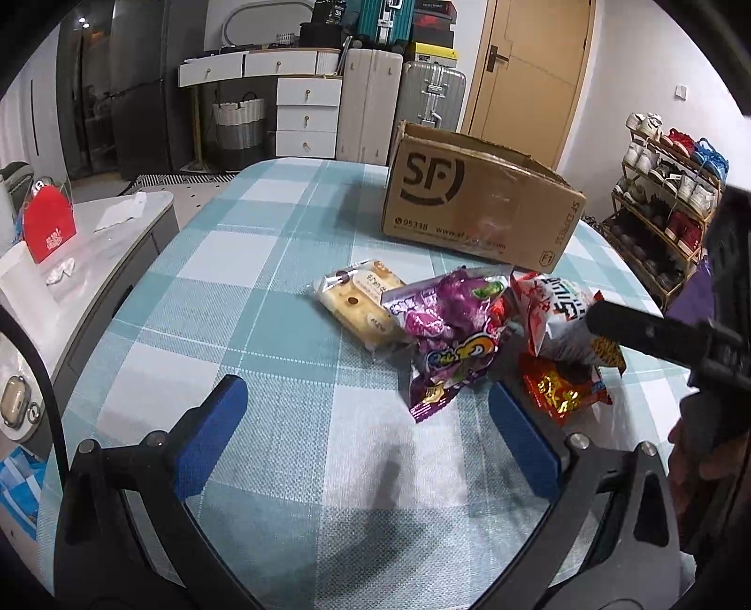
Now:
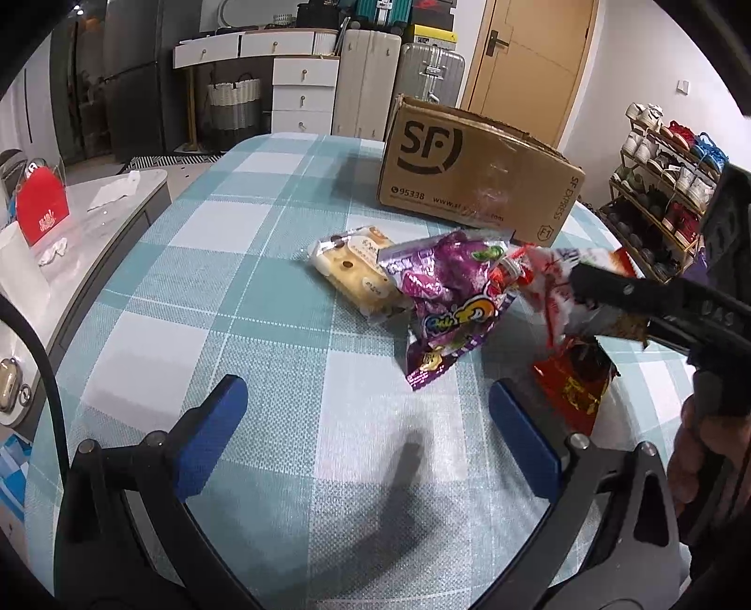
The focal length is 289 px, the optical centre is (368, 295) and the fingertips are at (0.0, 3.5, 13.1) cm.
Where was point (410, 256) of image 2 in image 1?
[413, 296]
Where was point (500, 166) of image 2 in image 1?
[501, 195]
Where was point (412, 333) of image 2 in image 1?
[415, 368]
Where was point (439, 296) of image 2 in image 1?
[440, 334]
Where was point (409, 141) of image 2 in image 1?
[411, 172]
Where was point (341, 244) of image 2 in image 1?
[347, 280]
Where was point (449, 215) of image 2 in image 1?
[452, 245]
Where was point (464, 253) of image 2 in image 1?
[466, 290]
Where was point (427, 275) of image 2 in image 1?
[429, 314]
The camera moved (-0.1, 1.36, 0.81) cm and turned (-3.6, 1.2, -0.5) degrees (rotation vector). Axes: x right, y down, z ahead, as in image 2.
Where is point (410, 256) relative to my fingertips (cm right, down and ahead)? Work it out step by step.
Same point in image 1: (413, 296)
Lens distortion: small
With the camera's turn undone = (413, 296) rotated by (3.6, -1.2, 0.5) degrees = (407, 278)
Disparity in y = 278 - 256 = 22 px
Pixels from centre = 278 - 295 = -17 px
Depth = (focal length * move down - pixels from centre * move ahead) / disparity = (289 * 1.36 - (-17) * 0.81) / 22 = (393.04 - (-13.77)) / 22 = 406.81 / 22 = 18.5 cm
Right of the camera = (x - centre x) * depth / focal length = (410 - 368) * 18.5 / 289 = 2.7 cm
Down from the camera = (y - centre y) * depth / focal length = (256 - 295) * 18.5 / 289 = -2.5 cm
Offset = (right, down, depth) - fingertips = (2.7, -2.5, 18.5) - (0.0, 3.5, 13.1) = (2.7, -6.0, 5.4) cm
Between the fingers? no
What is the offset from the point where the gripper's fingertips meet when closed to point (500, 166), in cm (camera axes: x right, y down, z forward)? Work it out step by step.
Same point in image 1: (501, 195)
Lens distortion: too large to triangulate
Depth by eye ~ 25.4 cm
Right of the camera ~ 13.6 cm
Down from the camera ~ -13.3 cm
Offset = (right, down, depth) - fingertips = (13.6, -13.3, 25.4) - (0.0, 3.5, 13.1) = (13.6, -16.8, 12.3) cm
Between the fingers? no
